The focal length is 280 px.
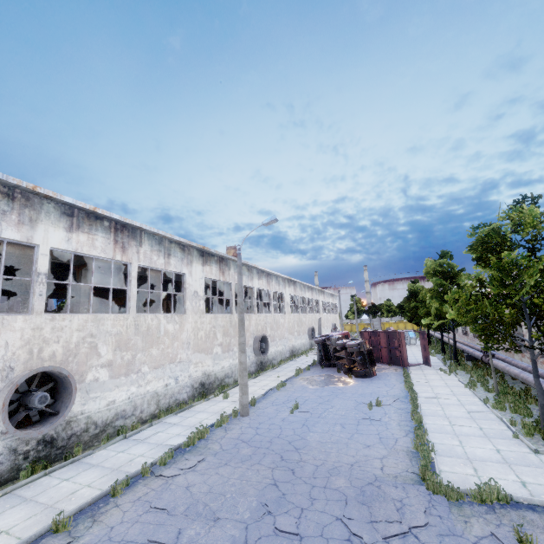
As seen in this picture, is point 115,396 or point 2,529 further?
point 115,396

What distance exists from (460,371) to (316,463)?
18654 millimetres

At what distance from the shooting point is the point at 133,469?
9393 mm

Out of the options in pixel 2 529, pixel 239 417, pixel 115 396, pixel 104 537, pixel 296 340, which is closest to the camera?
pixel 104 537

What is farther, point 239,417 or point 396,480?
point 239,417

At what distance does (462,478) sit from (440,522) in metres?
2.28

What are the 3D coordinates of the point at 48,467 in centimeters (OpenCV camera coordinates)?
(-782, 684, 964)

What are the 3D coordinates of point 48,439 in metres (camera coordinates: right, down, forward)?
(-8.11, 6.12, 10.04)

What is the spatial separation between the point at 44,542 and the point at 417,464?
9.99 metres

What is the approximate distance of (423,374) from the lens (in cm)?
2140

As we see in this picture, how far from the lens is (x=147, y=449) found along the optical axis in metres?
10.9

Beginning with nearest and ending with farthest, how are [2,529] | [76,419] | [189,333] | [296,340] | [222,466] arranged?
[2,529], [222,466], [76,419], [189,333], [296,340]

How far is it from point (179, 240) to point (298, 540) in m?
15.0

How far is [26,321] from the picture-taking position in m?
9.85

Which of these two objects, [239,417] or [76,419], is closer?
[76,419]

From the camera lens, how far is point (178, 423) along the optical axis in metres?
13.6

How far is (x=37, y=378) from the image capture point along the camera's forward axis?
10165mm

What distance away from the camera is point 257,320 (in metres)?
26.7

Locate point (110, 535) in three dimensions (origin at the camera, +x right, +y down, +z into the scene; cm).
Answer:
(-376, 615, 641)

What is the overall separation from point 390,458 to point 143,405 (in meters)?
11.4

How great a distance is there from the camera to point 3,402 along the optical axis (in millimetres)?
8500

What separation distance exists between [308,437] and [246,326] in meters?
14.0

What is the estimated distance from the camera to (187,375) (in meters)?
17.0
